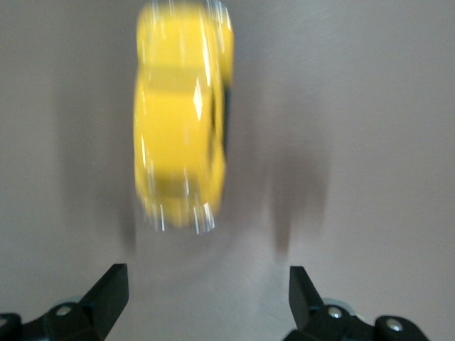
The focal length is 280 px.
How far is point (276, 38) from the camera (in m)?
0.15
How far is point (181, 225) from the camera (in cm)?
16.5
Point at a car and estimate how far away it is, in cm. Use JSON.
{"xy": [183, 117], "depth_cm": 11.2}
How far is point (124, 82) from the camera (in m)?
0.15
